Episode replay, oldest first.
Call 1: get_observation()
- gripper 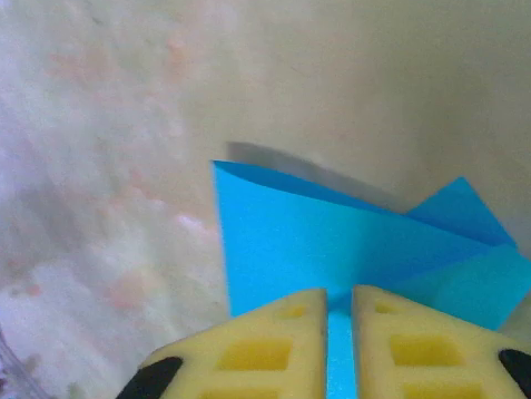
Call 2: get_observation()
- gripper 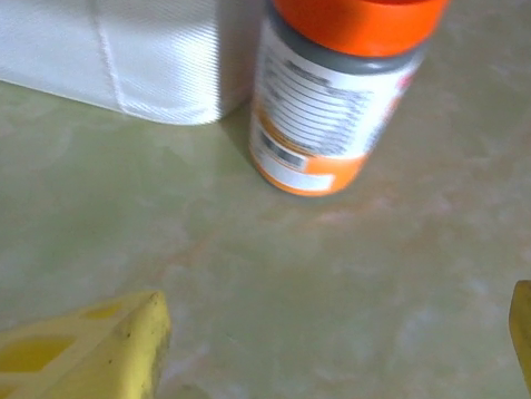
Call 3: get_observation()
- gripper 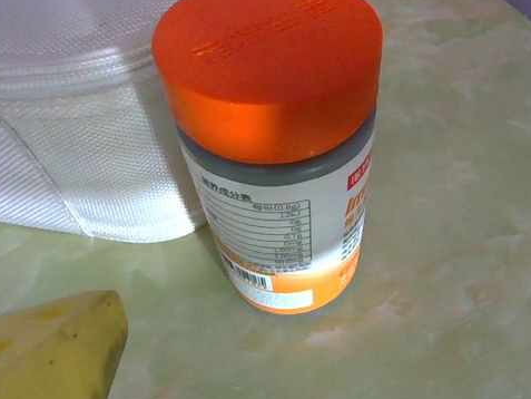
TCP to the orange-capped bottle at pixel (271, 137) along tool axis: 12 millimeters
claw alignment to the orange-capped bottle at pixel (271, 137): left by 14 millimeters; up by 35 millimeters
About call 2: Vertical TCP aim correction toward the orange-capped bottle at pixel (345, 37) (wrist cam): up
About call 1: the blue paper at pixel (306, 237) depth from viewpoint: 105 millimeters
